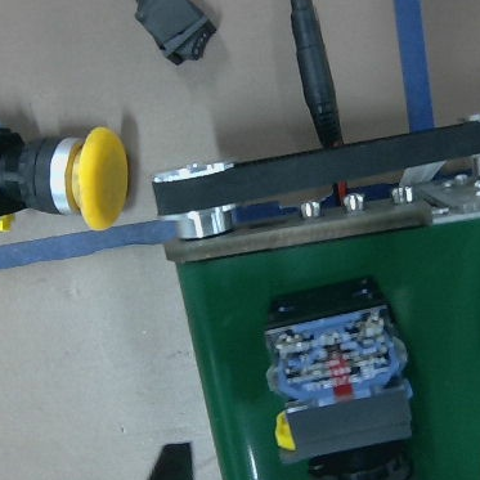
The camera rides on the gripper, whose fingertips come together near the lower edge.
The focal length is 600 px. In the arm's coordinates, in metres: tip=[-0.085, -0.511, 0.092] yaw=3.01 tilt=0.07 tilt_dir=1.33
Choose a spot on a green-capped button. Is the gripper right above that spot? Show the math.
Green-capped button: pixel (340, 408)
Where the gripper would land: (335, 442)
Gap right in the image ≈ 0.002 m
Gap up in the image ≈ 0.011 m
Image right, in the arm's axes = (cos(yaw), sin(yaw)) = (cos(3.01), sin(3.01)) = (-0.991, 0.131)
Image up, in the arm's axes = (-sin(yaw), cos(yaw)) = (-0.131, -0.991)
Move = gap right × image right + gap up × image up = 0.002 × (-0.991, 0.131) + 0.011 × (-0.131, -0.991) = (-0.003, -0.011) m
Goal = tip + move = (-0.085, -0.511) + (-0.003, -0.011) = (-0.088, -0.522) m
Distance to move = √((-0.003)² + (-0.011)²) = 0.011 m
Lined up (within 0.02 m)? 0.011 < 0.02, so yes
